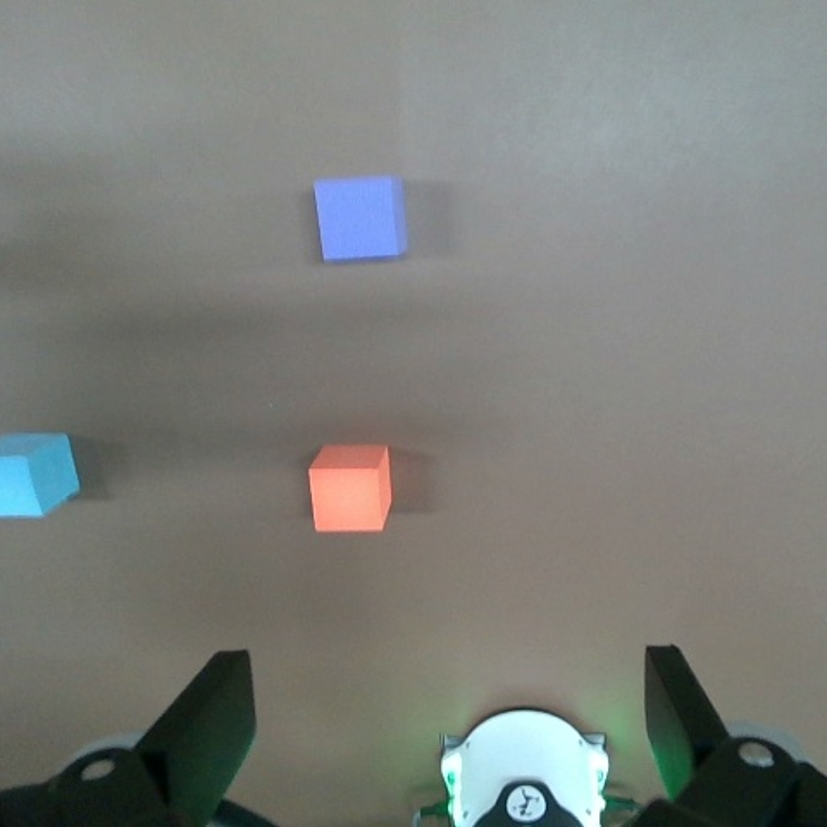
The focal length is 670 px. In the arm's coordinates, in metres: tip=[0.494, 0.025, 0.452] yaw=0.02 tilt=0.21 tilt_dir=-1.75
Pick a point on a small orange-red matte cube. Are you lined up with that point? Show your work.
Small orange-red matte cube: at (348, 474)
Where the gripper would land: (496, 322)
Offset right in the picture: about -0.129 m
Offset up in the picture: about -0.121 m
Picture right, in the arm's axes = (cos(yaw), sin(yaw)) = (cos(0.02), sin(0.02)) = (1.000, 0.020)
Picture up, in the arm's axes = (-sin(yaw), cos(yaw)) = (-0.020, 1.000)
Move = offset right * picture right + offset up * picture up = -0.129 * (1.000, 0.020) + (-0.121) * (-0.020, 1.000) = (-0.127, -0.124) m
Target = tip + move = (0.494, 0.025) + (-0.127, -0.124) = (0.367, -0.099) m
Length of the move = sqrt((-0.127)^2 + (-0.124)^2) = 0.177 m
Lined up (within 0.02 m)? 0.177 >= 0.02, so no
